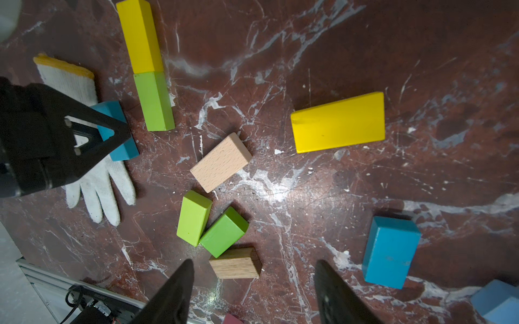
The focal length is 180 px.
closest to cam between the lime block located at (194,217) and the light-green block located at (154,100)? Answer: The light-green block
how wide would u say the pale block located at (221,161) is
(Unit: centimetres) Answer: 2.9 centimetres
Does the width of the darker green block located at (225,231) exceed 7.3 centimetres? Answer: No
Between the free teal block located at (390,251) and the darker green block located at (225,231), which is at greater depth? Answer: The darker green block
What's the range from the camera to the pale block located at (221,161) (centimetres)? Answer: 17.1 centimetres
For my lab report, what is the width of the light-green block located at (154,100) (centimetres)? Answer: 2.8 centimetres
